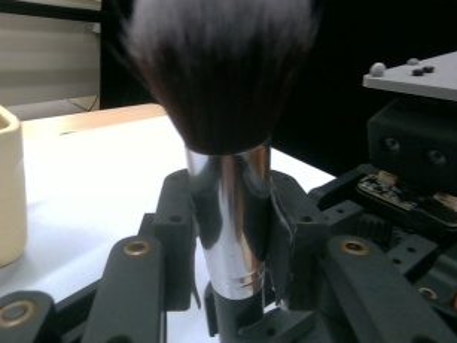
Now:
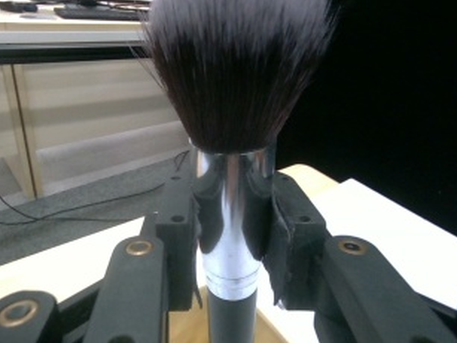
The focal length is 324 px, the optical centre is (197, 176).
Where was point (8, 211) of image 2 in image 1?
out of view
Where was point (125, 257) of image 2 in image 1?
on the gripper
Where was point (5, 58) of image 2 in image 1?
out of view
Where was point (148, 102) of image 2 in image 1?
[28, 75]
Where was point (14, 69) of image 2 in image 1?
out of view
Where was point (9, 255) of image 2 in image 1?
out of view
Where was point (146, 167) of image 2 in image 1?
hidden
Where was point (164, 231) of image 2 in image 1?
on the gripper
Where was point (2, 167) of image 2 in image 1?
out of view
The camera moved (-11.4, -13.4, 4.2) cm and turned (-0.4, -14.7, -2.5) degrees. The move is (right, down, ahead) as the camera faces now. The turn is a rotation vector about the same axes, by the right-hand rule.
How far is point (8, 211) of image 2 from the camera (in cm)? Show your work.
Same point in image 1: out of view, so can't triangulate
Estimated depth ~ 136.6 cm
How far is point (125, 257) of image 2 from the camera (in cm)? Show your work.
Same point in image 1: it moves with the camera, so can't triangulate
Estimated depth ~ 6.7 cm
